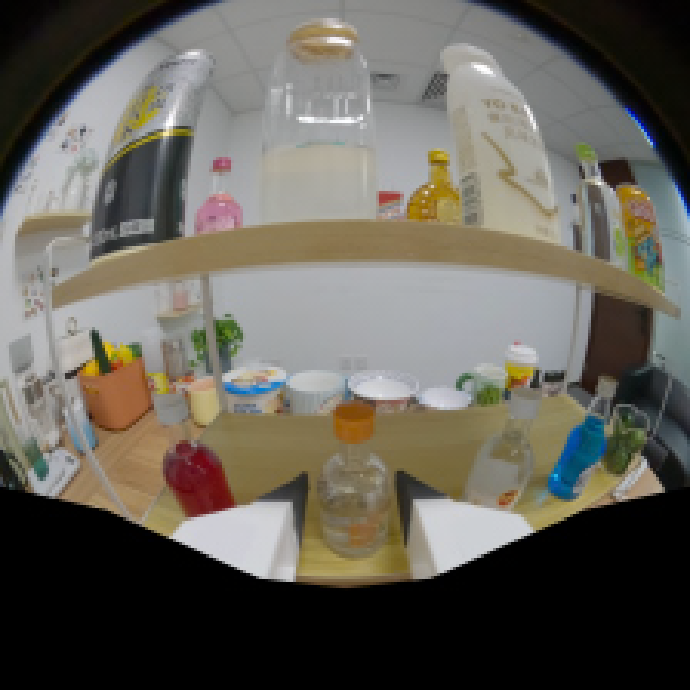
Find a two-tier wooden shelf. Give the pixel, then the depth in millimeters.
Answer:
(355, 247), 65 millimeters

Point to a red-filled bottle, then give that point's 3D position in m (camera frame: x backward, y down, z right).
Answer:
(198, 475), at (-0.117, 0.070, -0.079)

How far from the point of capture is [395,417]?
29.1 centimetres

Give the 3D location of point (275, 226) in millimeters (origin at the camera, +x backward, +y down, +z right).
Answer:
(-61, -30, -17)

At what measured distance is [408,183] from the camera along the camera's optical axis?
1.669 m

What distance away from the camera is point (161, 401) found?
11.2 centimetres

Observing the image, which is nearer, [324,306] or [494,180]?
[494,180]

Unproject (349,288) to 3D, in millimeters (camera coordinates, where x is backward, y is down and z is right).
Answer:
(-1873, -417, 31)

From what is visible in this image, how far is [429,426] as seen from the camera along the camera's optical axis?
10.51 inches

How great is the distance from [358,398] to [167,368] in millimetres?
436

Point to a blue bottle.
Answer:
[580, 454]

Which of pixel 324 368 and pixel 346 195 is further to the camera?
pixel 324 368

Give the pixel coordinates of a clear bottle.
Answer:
[500, 463]

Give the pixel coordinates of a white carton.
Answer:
(497, 140)

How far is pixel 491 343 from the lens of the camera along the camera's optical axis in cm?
198.3

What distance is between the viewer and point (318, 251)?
65 mm

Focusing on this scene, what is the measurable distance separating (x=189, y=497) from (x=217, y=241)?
13.4 cm

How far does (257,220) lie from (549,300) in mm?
2551

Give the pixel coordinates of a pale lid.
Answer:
(324, 41)

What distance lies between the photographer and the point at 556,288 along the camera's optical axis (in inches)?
73.08

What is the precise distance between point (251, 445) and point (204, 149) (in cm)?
195.4

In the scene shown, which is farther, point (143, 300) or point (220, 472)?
point (143, 300)

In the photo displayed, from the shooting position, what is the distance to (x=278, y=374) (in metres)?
0.558
